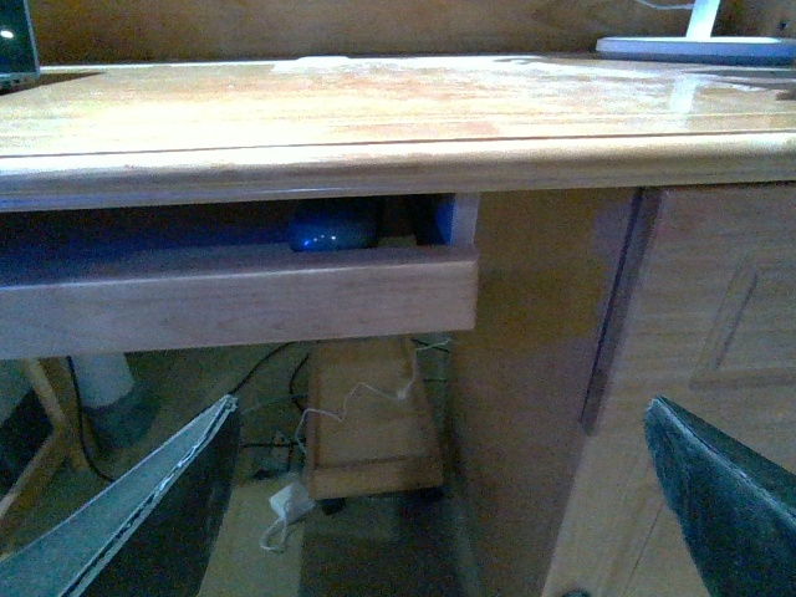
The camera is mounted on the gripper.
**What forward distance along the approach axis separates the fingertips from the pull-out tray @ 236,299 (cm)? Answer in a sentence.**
Looking down the gripper's axis, the fingertips are behind the pull-out tray @ 236,299 by 16.3 centimetres.

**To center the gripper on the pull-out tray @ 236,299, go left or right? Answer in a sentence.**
To grasp the pull-out tray @ 236,299, the jaws have to slide left.

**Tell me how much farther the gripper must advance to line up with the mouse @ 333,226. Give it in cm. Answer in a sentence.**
The along-axis distance from the fingertips to the mouse @ 333,226 works out to 18.9 centimetres.

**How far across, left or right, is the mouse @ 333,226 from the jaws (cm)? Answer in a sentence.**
In the left-right direction, the mouse @ 333,226 is displaced from the claw by 4.5 centimetres to the left.

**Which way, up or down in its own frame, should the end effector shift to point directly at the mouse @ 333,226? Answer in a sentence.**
For pointing at the mouse @ 333,226, the required vertical shift in the gripper's frame is down.

